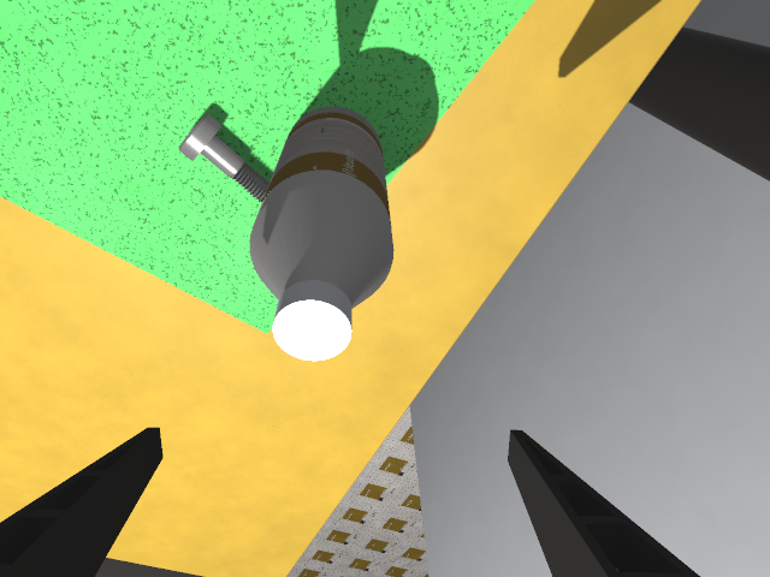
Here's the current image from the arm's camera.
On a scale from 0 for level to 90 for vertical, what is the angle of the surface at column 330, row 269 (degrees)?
61

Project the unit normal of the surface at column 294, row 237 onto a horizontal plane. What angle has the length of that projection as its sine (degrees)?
61

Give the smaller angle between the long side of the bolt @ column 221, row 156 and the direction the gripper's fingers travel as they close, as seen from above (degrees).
46

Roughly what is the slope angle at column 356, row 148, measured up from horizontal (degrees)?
90

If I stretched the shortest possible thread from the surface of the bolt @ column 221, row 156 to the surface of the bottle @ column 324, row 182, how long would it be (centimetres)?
0.7

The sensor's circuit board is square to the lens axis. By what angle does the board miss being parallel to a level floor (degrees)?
35

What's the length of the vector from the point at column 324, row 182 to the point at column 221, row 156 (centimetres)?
13.2

